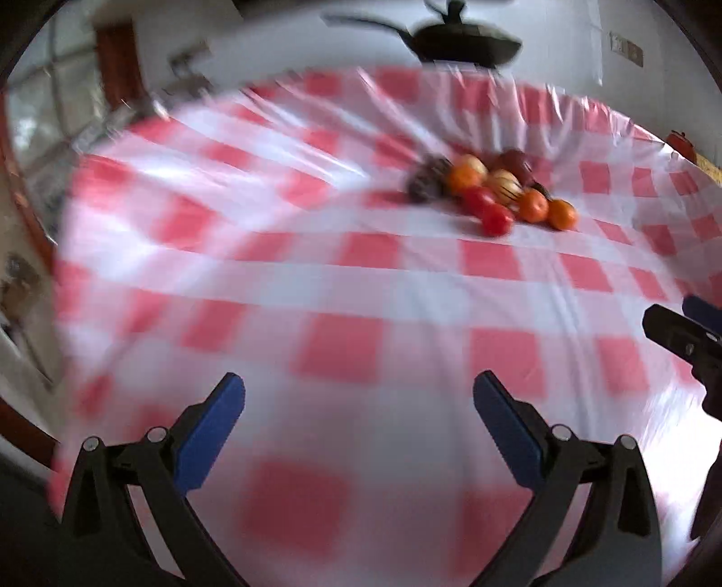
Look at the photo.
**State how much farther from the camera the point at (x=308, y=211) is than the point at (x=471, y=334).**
about 14.8 cm

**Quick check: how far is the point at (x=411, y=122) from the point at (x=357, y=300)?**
about 29.3 cm

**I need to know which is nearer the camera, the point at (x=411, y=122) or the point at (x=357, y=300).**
the point at (x=357, y=300)

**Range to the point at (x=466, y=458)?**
about 12.1 cm

